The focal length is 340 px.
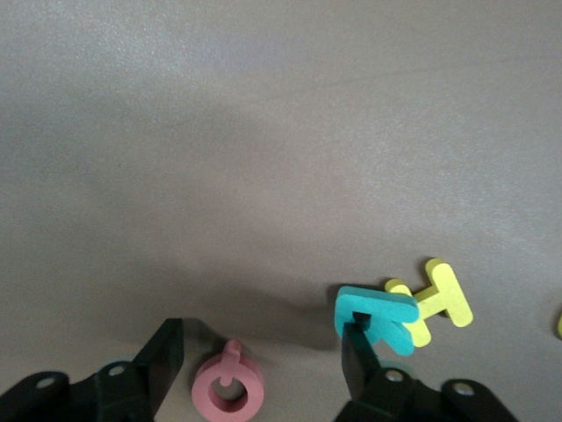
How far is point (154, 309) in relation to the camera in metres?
0.152

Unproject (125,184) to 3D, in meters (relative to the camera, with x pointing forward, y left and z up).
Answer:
(0.143, 0.067, 0.013)

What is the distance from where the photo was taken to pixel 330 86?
0.139 m

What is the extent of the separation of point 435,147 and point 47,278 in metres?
0.178

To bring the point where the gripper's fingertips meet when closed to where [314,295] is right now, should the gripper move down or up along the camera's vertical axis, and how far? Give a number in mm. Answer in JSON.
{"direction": "up", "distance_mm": 26}

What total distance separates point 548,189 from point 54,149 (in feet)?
0.694

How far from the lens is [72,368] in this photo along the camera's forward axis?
15.6cm

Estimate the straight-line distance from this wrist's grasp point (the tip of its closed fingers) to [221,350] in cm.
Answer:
2.0

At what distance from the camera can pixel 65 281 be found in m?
0.149

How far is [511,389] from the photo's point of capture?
0.162 meters

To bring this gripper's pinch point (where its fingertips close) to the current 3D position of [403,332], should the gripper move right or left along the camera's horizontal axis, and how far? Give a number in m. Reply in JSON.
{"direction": "right", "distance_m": 0.060}

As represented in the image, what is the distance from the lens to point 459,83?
5.48 inches

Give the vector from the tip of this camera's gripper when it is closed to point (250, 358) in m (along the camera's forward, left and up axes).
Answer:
(-0.008, 0.005, -0.004)

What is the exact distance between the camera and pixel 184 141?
14.1 cm

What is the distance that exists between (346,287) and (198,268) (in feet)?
0.214

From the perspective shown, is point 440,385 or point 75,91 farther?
point 440,385

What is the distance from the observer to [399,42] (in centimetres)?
13.6

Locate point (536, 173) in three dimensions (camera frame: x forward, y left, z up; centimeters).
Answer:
(14.6, -10.9, 1.8)

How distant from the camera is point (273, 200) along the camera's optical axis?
0.145 m

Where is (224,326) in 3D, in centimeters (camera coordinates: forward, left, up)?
(15.4, 2.7, -5.1)

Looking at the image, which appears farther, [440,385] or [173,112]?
[440,385]

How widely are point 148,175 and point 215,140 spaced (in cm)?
3.2

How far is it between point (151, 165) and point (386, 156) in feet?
0.325

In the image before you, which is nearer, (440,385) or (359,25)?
(359,25)

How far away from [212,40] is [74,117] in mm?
65
